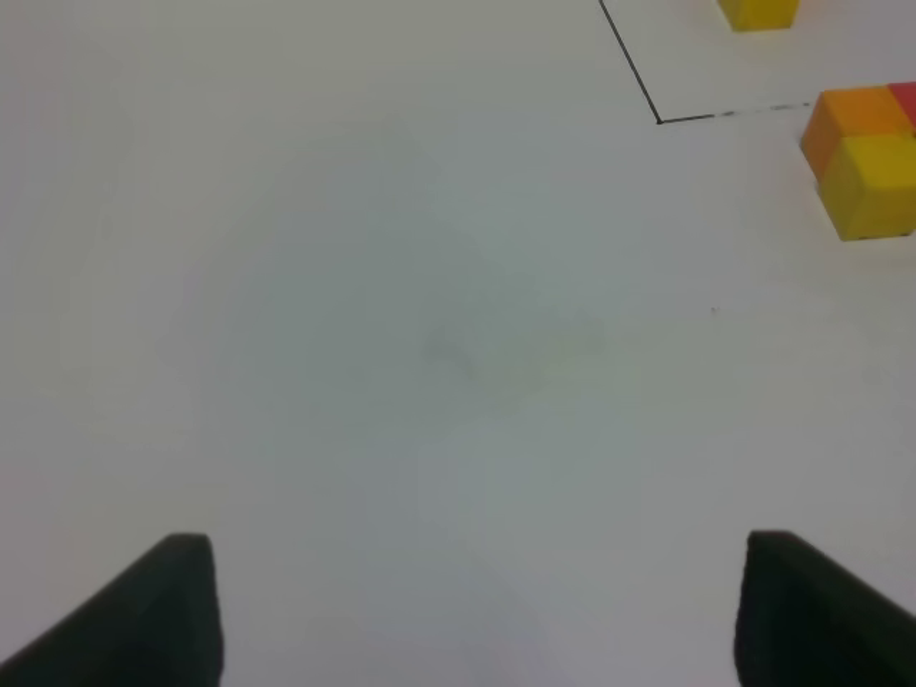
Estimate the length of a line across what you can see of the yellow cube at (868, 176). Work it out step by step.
True size ≈ 5.3 cm
Edge pixels: (868, 136), (868, 238)
Apparent size = 238 - 136 = 102 px
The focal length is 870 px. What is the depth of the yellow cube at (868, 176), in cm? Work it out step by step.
Depth = focal length * true size / apparent size = 870 * 5.3 / 102 = 45.2 cm
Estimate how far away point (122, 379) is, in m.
0.43
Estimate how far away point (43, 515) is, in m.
0.39
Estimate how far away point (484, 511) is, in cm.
38.3
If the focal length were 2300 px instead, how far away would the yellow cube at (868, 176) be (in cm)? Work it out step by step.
Depth = focal length * true size / apparent size = 2300 * 5.3 / 102 = 119.5 cm
